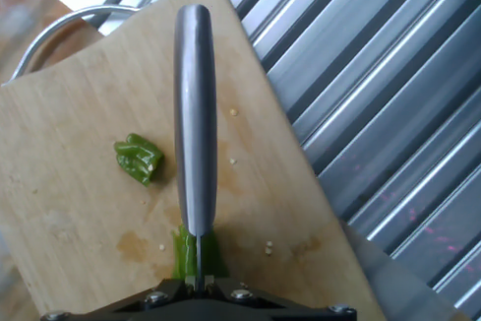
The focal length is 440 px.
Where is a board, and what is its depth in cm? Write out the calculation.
Location: (88, 224)
Endpoints: (31, 292), (304, 156)
Apparent size = sqrt((304 - 31)**2 + (292 - 156)**2) = 305 px
Actual size ~ 23.3 cm
Depth = focal length * actual size / apparent size = 440 * 23.3 / 305 = 33.6 cm
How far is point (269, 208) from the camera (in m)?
0.320
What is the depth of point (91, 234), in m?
0.338
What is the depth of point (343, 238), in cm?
31.5
